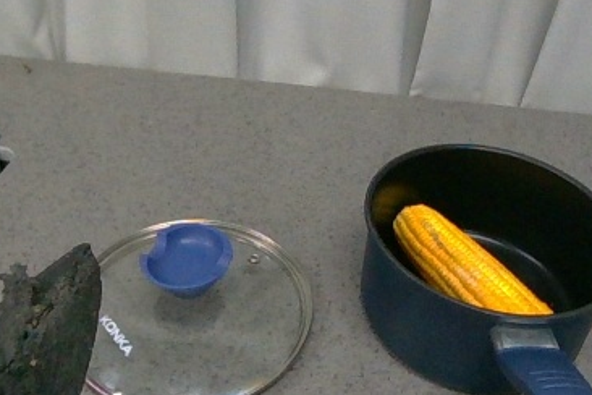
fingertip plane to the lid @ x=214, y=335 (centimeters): 23.2
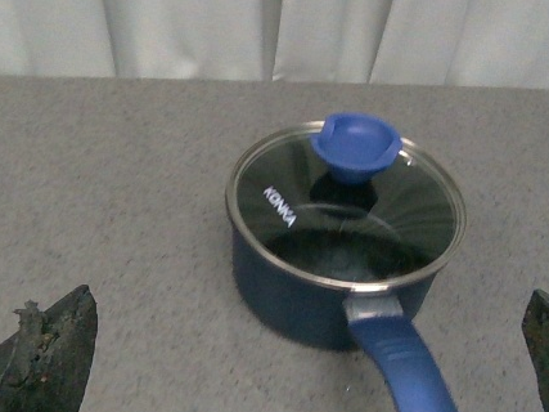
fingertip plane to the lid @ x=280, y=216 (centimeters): 21.9
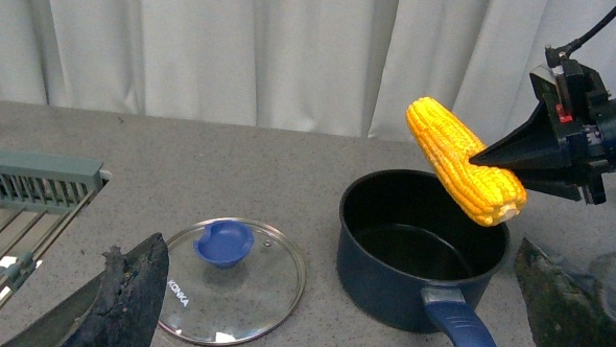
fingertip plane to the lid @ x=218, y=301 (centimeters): 21.9
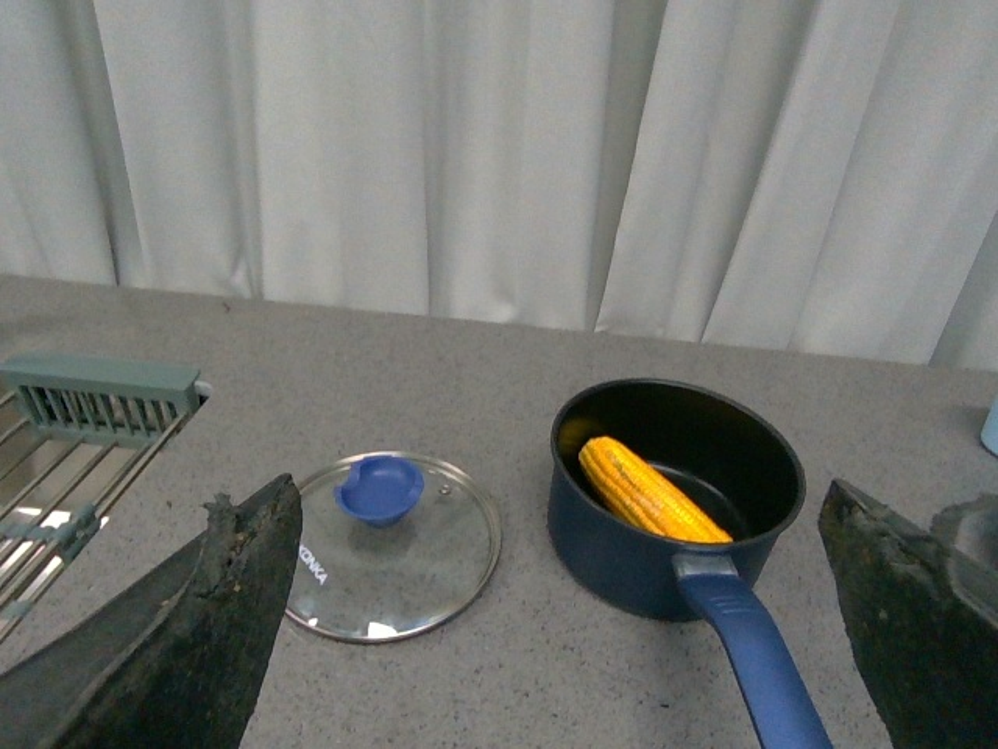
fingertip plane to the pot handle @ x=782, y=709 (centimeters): 7.5
